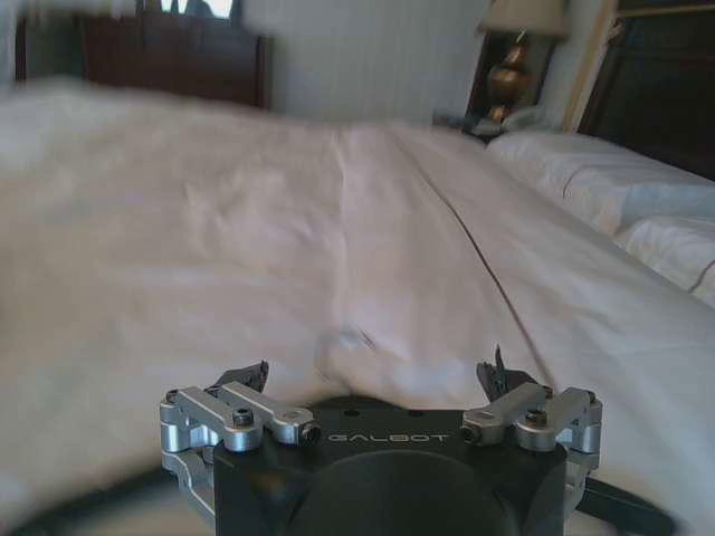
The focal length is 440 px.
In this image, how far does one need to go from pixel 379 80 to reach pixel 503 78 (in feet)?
4.677

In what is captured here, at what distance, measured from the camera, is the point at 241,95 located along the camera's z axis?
293.0 centimetres

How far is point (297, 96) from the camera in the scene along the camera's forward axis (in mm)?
3420

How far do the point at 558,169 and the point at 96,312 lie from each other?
126.0cm

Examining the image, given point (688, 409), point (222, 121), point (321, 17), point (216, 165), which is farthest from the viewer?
point (321, 17)

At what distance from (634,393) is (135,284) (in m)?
0.541

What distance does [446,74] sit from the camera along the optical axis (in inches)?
134.09

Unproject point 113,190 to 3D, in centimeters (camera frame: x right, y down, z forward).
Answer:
(-41.4, -13.8, 75.3)

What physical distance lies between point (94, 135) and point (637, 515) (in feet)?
3.847

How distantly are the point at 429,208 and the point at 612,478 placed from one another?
492mm

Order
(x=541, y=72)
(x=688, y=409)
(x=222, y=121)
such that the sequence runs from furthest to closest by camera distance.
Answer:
(x=541, y=72) → (x=222, y=121) → (x=688, y=409)

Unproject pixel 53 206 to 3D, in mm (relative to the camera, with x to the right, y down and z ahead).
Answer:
(-471, -101, 683)

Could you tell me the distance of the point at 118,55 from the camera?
278.4cm

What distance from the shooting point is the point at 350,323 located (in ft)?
1.571

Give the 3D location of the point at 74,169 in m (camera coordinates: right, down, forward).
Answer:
(-0.519, -0.189, 0.811)

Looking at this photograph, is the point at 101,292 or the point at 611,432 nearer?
the point at 611,432

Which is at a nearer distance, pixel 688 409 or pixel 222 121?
pixel 688 409

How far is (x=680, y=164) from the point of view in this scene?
1351mm

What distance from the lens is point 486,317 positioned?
1.509ft

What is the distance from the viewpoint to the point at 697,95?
1308 mm

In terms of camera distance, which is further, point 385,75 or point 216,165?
point 385,75

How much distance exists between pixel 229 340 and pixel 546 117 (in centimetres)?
204.9

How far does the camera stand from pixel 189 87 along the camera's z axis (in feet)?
9.491
